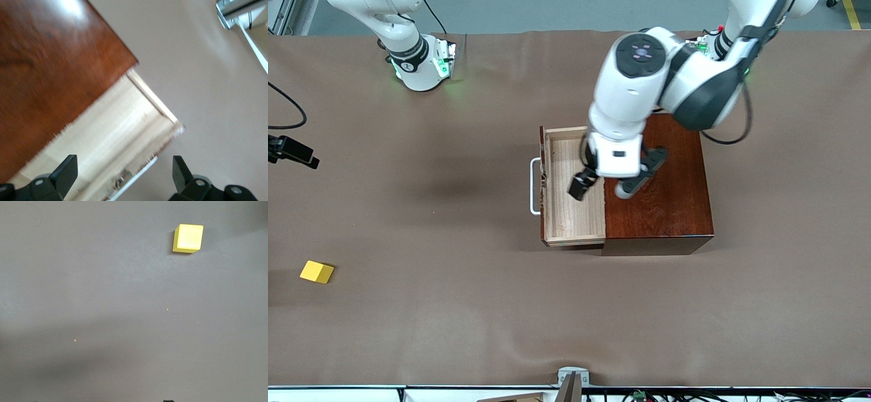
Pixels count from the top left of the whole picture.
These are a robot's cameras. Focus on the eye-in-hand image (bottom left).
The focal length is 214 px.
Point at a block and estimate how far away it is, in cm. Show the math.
Location: (188, 238)
Endpoints: (186, 253), (189, 224)
Size in the image = √((189 - 186)² + (253 - 224)²) = 29 px
Actual size ≈ 5.8 cm
Depth = focal length × actual size / size in the image = 214 × 5.8 / 29 = 42.8 cm
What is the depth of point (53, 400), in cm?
58.5
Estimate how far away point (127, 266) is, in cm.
50.5
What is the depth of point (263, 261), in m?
0.48
